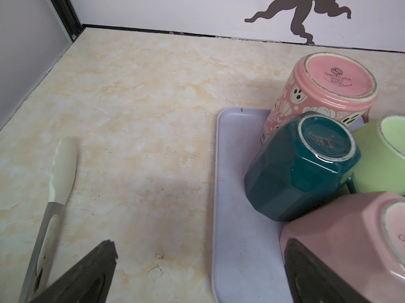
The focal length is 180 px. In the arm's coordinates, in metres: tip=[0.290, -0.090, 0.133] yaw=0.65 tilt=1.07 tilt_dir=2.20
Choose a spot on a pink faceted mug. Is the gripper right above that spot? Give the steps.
Pink faceted mug: pixel (379, 246)
Spot straight below the gripper: (193, 265)
Error right in the picture ≈ 0.114 m
Error up in the picture ≈ 0.003 m
Picture right, in the arm's axes = (cos(yaw), sin(yaw)) = (cos(0.65), sin(0.65)) = (0.796, 0.605)
Picture up, in the arm's axes = (-sin(yaw), cos(yaw)) = (-0.605, 0.796)
Move = error right * picture right + error up * picture up = 0.114 * (0.796, 0.605) + 0.003 * (-0.605, 0.796) = (0.089, 0.071) m
Goal = tip + move = (0.290, -0.090) + (0.089, 0.071) = (0.379, -0.019) m
Distance to move = sqrt(0.089^2 + 0.071^2) = 0.114 m
Lined up (within 0.02 m)? 0.114 >= 0.02, so no
